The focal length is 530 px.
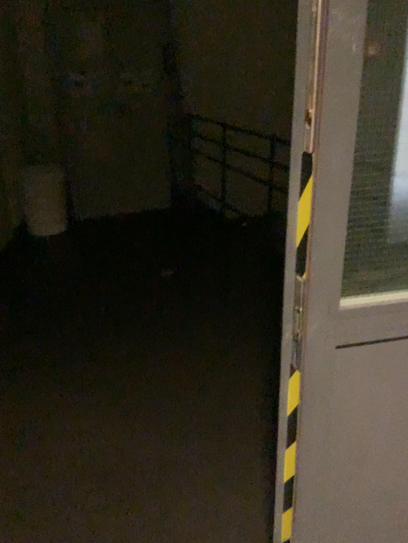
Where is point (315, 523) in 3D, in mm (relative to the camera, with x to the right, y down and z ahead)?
(253, 569, 1226)

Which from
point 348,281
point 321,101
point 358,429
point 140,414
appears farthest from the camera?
point 140,414

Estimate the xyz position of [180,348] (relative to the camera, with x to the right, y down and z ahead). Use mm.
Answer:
(-130, 418, 2927)

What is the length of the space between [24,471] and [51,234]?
2940 mm

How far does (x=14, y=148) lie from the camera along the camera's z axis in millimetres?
4884

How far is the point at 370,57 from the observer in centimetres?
87

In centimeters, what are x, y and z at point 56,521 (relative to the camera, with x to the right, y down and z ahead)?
(-51, 86, 186)

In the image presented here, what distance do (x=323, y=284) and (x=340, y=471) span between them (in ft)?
1.52

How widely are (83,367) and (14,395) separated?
367 millimetres

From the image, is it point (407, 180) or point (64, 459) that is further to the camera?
point (64, 459)

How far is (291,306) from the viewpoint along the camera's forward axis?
1.03 metres

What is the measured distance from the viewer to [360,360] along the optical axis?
1.08 meters

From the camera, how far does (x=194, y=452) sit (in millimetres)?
2178

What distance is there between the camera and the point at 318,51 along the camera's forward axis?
82 centimetres

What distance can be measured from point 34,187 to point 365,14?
13.7 ft

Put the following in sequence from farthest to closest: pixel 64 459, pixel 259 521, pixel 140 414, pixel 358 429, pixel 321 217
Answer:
pixel 140 414 > pixel 64 459 > pixel 259 521 > pixel 358 429 > pixel 321 217

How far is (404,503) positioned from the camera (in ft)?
4.17

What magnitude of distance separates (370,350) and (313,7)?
65 cm

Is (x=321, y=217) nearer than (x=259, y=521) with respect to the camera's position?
Yes

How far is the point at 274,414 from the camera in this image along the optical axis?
1.15 meters

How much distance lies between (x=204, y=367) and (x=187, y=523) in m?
0.97

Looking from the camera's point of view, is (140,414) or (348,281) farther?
(140,414)

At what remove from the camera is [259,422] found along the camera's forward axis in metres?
2.38
